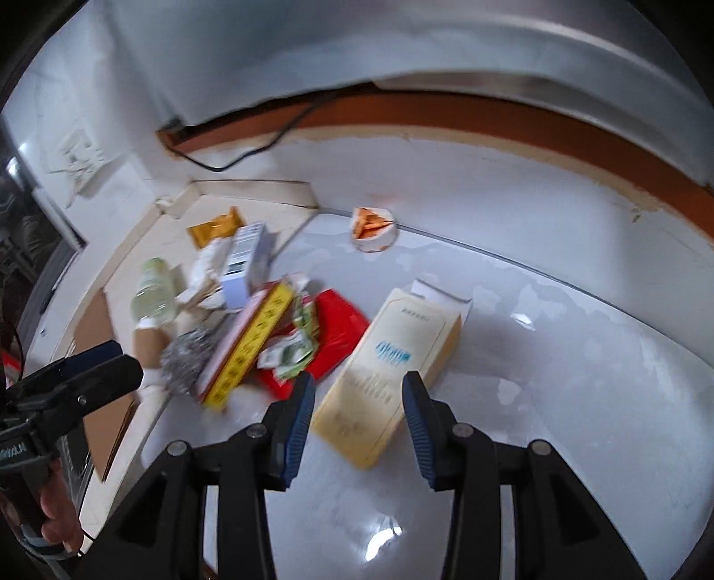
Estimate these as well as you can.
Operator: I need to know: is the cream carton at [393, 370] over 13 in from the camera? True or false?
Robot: False
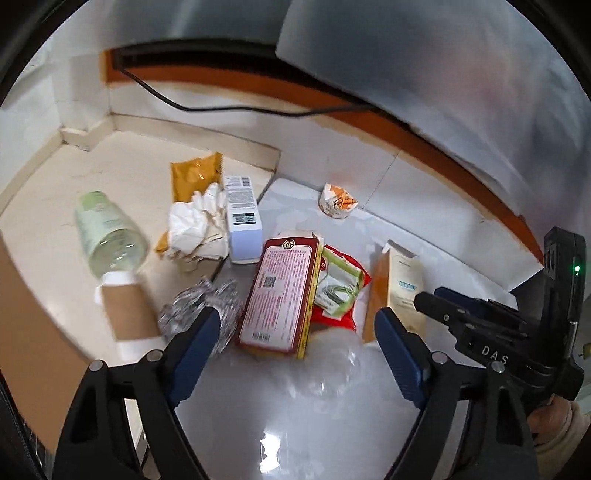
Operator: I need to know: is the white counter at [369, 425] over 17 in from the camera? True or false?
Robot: False
